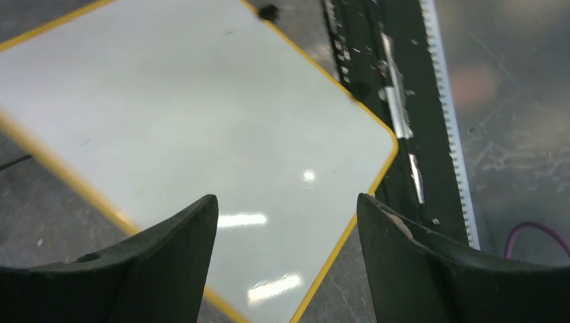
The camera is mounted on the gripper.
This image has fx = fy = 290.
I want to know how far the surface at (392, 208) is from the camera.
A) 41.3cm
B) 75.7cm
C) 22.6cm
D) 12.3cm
A
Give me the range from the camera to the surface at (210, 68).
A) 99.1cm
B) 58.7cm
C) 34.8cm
C
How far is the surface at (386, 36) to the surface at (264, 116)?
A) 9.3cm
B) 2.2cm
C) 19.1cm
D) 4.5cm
C
